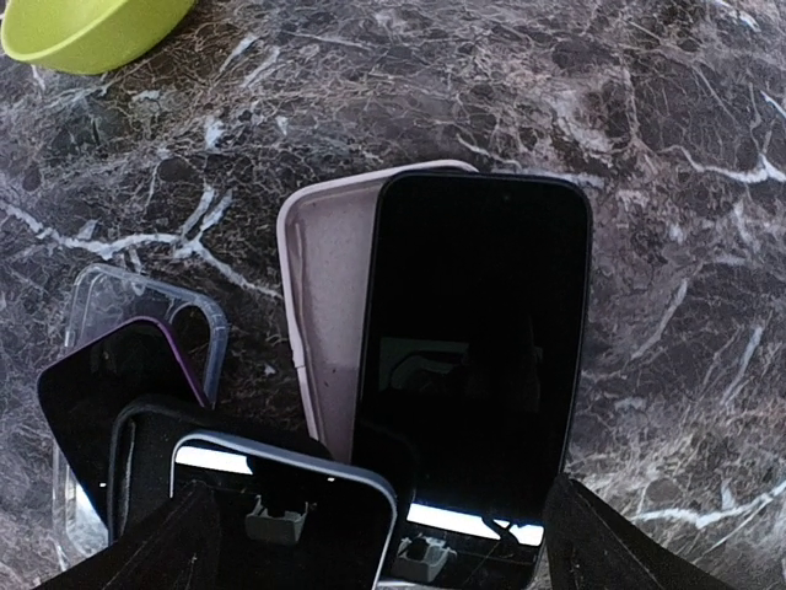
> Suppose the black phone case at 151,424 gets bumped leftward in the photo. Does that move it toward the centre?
no
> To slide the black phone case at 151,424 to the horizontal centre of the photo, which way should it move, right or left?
right
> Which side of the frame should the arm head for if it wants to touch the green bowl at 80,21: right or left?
left
